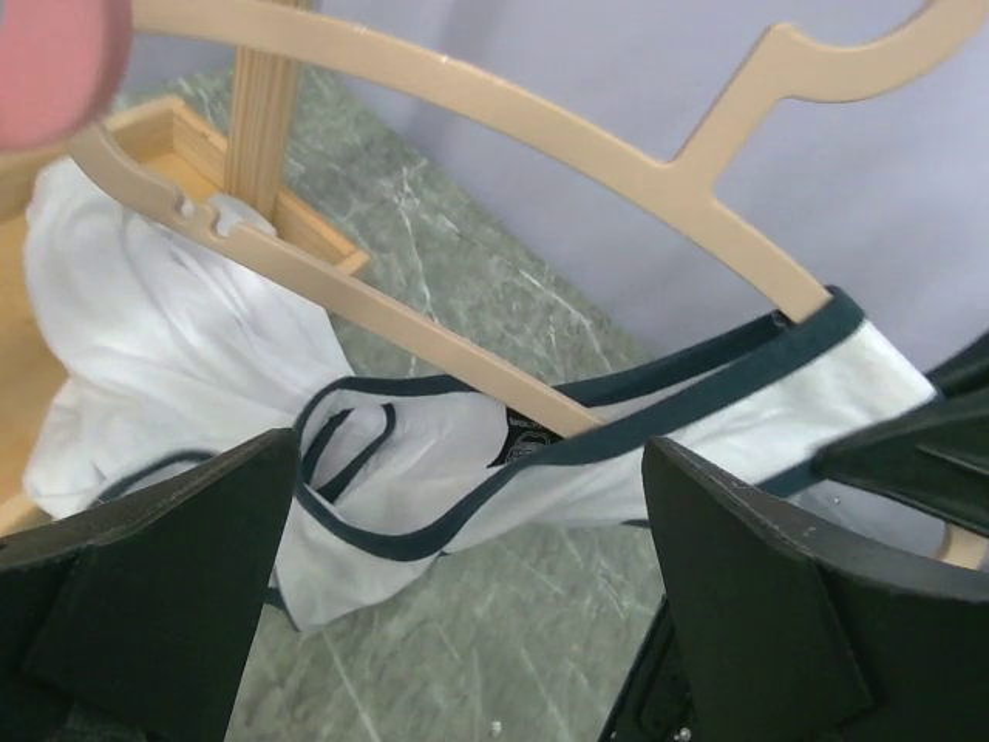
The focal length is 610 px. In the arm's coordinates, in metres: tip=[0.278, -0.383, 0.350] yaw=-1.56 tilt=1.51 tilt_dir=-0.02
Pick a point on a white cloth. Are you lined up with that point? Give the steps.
White cloth: at (190, 354)
Going straight down, the gripper lands at: (280, 669)
Error right in the picture: about -0.107 m
Error up in the picture: about 0.181 m
Picture right, in the arm's axes = (cos(yaw), sin(yaw)) = (cos(-1.56), sin(-1.56)) = (0.011, -1.000)
Picture up, in the arm's axes = (-sin(yaw), cos(yaw)) = (1.000, 0.011)
Move = error right * picture right + error up * picture up = -0.107 * (0.011, -1.000) + 0.181 * (1.000, 0.011) = (0.180, 0.109) m
Goal = tip + move = (0.278, -0.383) + (0.180, 0.109) = (0.458, -0.274) m
Distance to move = sqrt(0.180^2 + 0.109^2) = 0.210 m
Lined up (within 0.02 m)? 0.210 >= 0.02, so no
